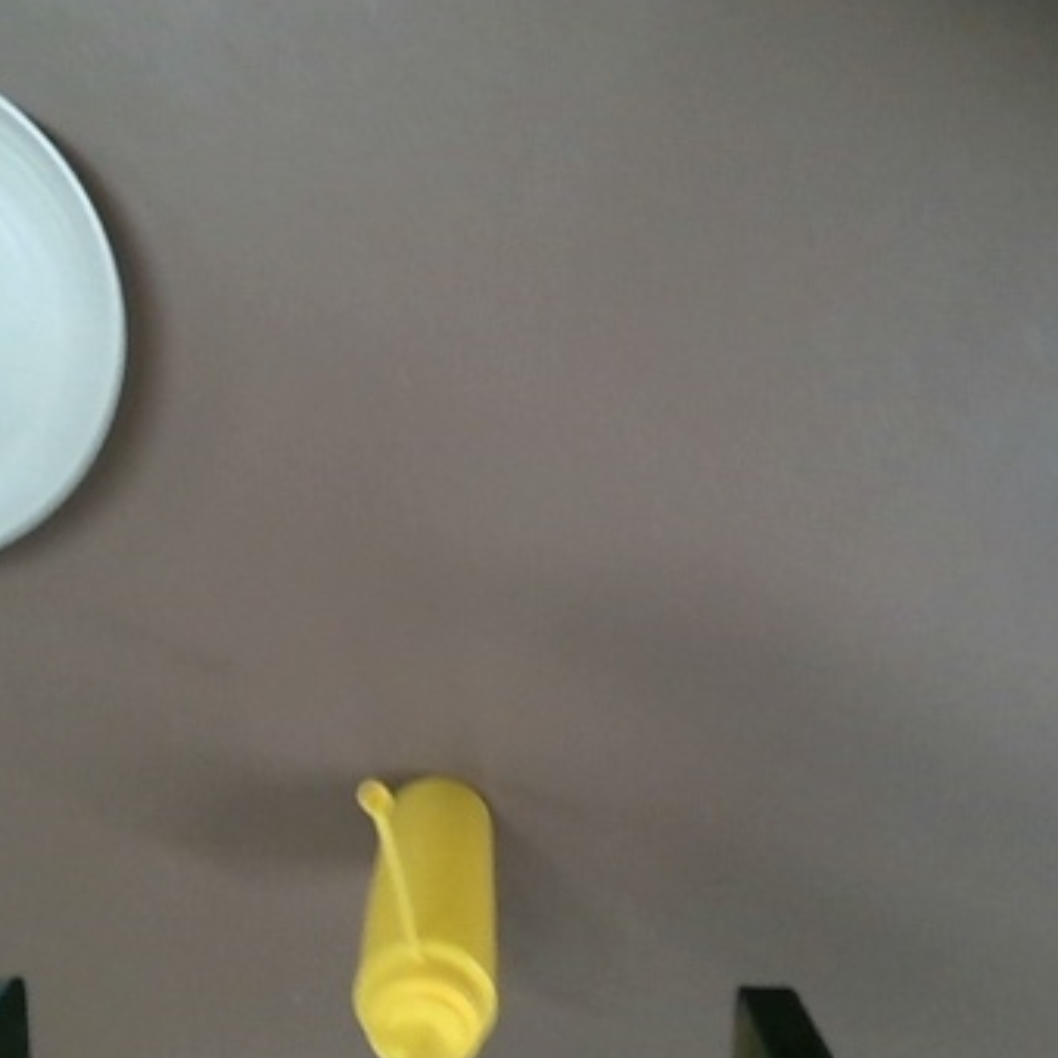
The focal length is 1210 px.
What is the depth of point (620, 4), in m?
0.45
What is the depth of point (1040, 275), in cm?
47.8
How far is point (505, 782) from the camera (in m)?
0.53
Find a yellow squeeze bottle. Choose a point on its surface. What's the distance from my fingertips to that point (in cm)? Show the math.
Where the fingertips would meet: pixel (391, 1013), depth ≈ 16.4 cm
Yellow squeeze bottle: pixel (427, 928), depth ≈ 41.2 cm
Ahead = object depth − fingertip depth = 41.2 − 16.4 = 24.8 cm
Right of the fingertips ≈ -0.4 cm
Down from the fingertips ≈ 6.2 cm
Straight-line distance = √(ahead² + right² + down²) = √(24.8² + (-0.4)² + 6.2²) = 25.6 cm
